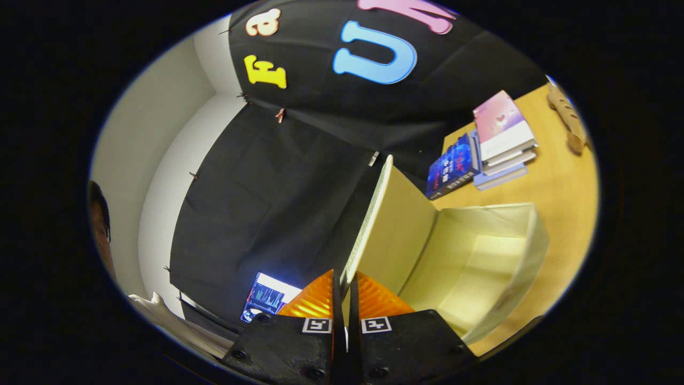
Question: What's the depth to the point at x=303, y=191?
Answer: 1000 millimeters

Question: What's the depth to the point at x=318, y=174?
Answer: 1035 millimeters

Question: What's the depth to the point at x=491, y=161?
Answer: 296 millimeters

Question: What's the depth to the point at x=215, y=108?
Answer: 1104 millimeters

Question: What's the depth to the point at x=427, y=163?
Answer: 973 millimeters

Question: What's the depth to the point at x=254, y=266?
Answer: 899 millimeters

